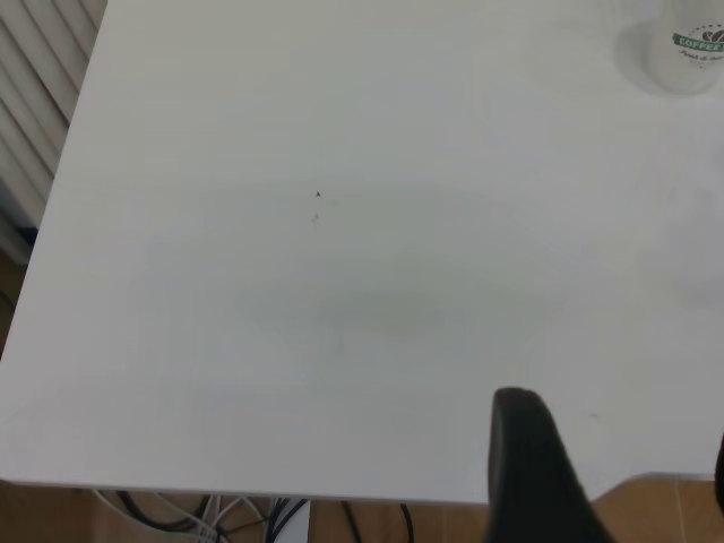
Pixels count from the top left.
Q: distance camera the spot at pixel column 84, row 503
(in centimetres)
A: 131.4 centimeters.
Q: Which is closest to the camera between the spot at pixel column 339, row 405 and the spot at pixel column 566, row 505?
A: The spot at pixel column 566, row 505.
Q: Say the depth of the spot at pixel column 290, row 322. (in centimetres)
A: 51.1 centimeters.
